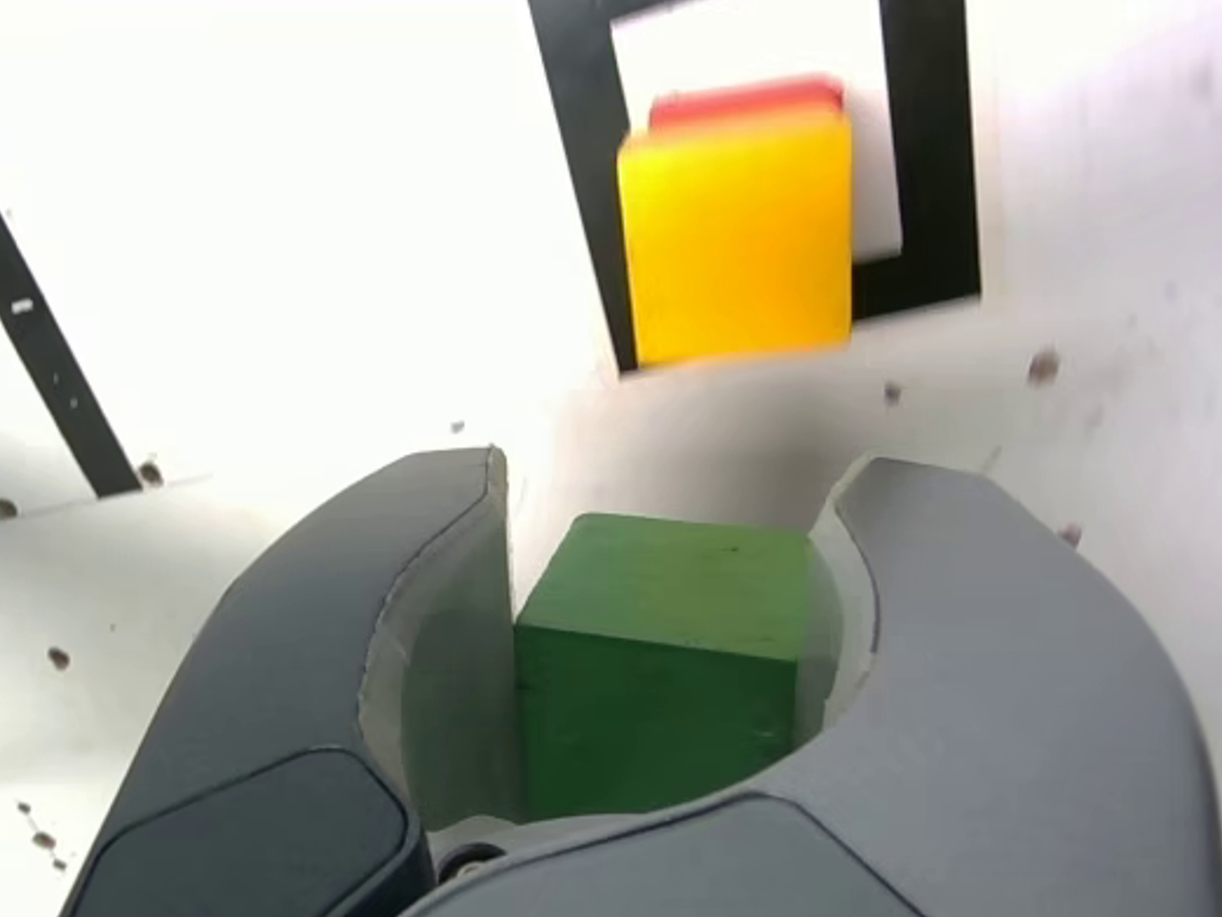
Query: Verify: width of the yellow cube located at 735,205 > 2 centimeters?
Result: yes
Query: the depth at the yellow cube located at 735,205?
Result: 16.4 centimeters
